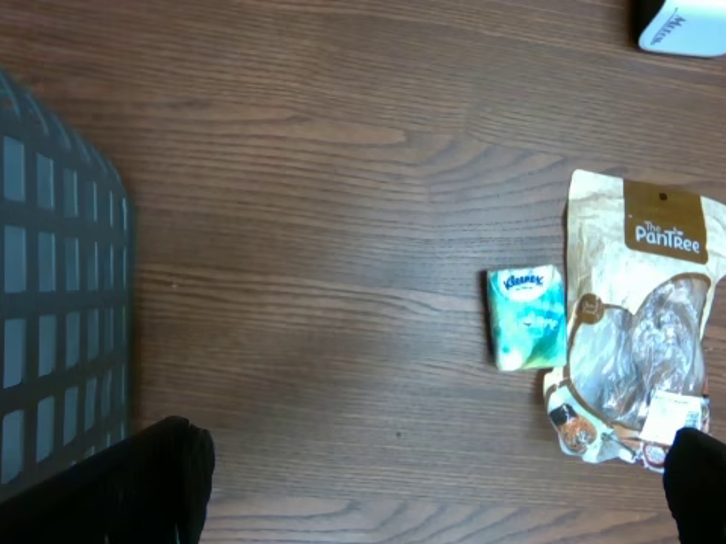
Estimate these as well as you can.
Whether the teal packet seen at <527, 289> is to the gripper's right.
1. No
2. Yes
2
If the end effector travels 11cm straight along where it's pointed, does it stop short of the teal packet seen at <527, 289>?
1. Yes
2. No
1
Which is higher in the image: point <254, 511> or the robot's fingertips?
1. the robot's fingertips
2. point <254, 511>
1
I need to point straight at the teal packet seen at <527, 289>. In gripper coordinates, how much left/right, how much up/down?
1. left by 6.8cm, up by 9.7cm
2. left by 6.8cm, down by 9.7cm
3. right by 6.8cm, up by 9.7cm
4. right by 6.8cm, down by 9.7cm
4
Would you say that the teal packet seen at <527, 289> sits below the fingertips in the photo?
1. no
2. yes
1
